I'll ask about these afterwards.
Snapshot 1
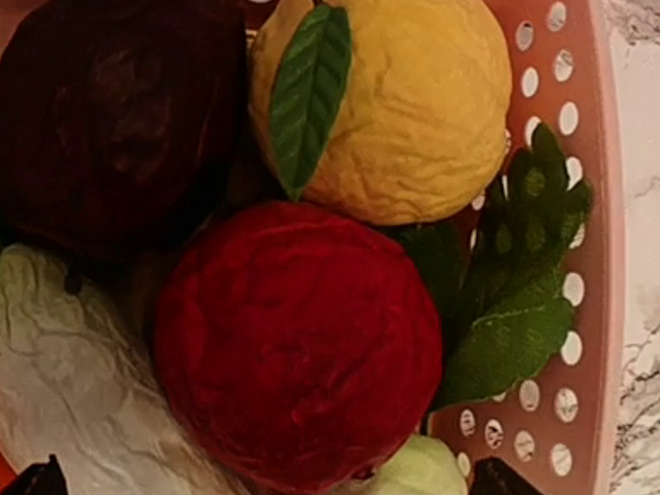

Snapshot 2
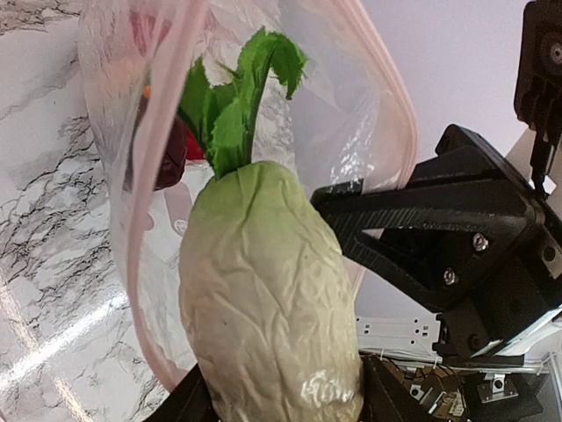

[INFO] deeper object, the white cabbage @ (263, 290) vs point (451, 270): point (451, 270)
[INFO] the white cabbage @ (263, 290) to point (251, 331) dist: 1.0 cm
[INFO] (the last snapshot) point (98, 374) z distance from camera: 23.6 cm
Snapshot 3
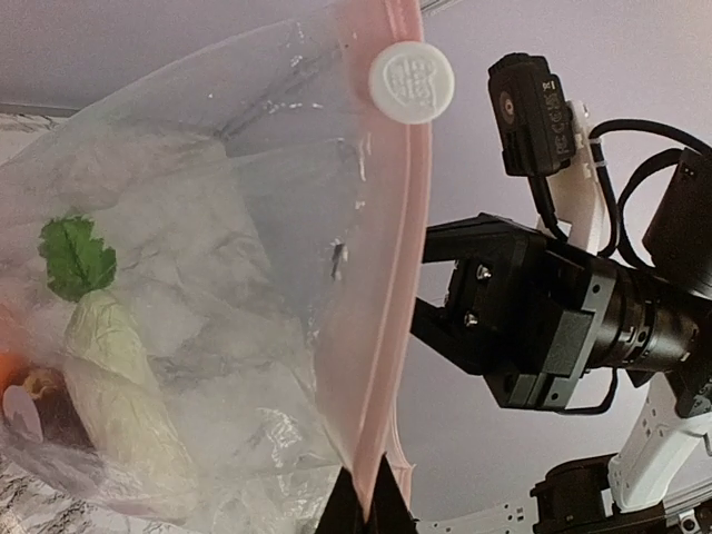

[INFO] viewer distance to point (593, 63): 43.9 cm
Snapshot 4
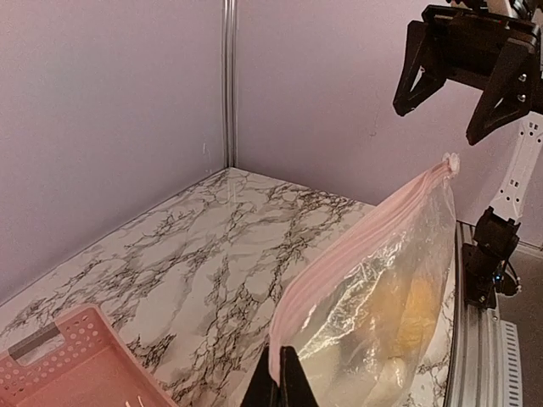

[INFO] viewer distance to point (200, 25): 66.0 cm
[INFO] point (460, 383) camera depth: 29.4 cm
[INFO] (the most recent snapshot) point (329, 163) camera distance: 78.8 cm
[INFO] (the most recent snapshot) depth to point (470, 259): 48.8 cm
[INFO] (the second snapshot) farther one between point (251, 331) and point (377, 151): point (377, 151)
